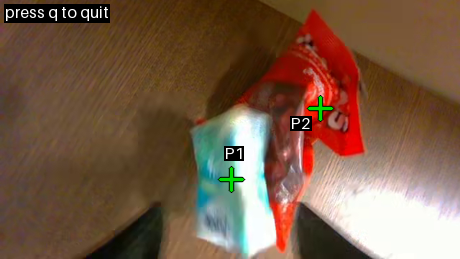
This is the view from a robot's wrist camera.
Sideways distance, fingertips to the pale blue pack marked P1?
right: 0.002 meters
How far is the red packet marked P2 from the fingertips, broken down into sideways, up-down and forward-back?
right: 0.066 meters, then up: 0.015 meters, then forward: 0.086 meters
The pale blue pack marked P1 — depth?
0.136 meters
